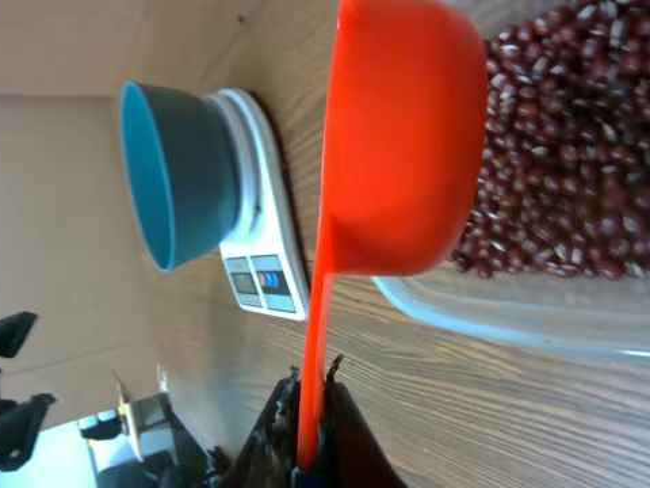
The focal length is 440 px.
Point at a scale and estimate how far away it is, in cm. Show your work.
Position in the image: (262, 258)
Edge pixels: (224, 90), (274, 315)
Apparent size = sqrt((274 - 224)^2 + (315 - 90)^2) = 230 px
Physical size: about 21.3 cm
Distance from the camera = focal length * physical size / apparent size = 440 * 21.3 / 230 = 40.7 cm
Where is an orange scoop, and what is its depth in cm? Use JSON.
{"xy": [405, 103], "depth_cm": 9.0}
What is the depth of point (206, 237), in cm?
36.9
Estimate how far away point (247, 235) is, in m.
0.404
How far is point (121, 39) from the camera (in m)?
0.755
